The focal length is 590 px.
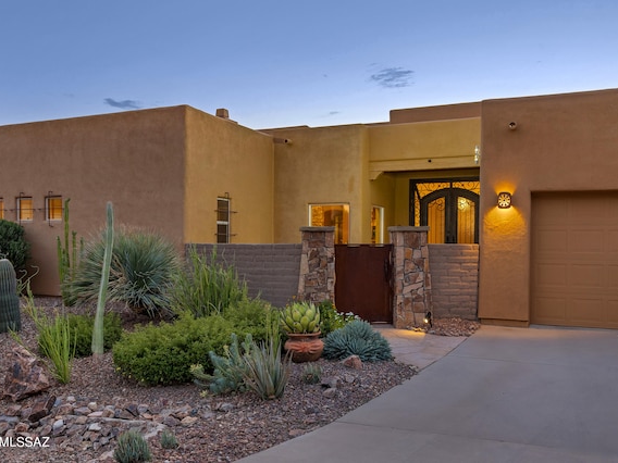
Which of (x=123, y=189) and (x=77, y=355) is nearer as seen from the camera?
(x=77, y=355)

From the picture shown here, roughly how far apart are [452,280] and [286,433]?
6847mm

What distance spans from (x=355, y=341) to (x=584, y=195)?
18.8 ft

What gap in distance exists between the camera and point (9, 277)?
8841 millimetres

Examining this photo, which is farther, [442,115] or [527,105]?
[442,115]

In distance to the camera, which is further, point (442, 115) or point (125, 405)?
point (442, 115)

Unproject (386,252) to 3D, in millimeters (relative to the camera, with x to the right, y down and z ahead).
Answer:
(1441, 393, 10889)

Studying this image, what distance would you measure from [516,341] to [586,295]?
88.8 inches

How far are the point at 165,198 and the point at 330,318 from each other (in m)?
6.12

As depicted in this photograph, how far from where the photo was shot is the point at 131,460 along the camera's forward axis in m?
4.25

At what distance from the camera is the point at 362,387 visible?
624 cm

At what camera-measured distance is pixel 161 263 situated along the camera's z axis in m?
10.8

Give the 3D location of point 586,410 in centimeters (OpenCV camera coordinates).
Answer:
(262, 169, 556)

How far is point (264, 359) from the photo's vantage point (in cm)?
580

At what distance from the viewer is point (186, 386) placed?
6519mm

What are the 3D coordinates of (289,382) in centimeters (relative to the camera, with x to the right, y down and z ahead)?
(-21, 163, 637)

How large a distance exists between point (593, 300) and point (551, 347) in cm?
235

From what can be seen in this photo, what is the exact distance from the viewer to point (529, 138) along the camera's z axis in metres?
10.7

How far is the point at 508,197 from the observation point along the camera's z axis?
35.1ft

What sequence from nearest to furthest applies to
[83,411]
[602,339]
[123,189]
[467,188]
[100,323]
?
[83,411]
[100,323]
[602,339]
[123,189]
[467,188]

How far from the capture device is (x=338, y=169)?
15.9 meters

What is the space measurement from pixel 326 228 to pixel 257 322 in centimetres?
356

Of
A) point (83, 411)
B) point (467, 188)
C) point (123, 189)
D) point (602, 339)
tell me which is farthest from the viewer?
point (467, 188)
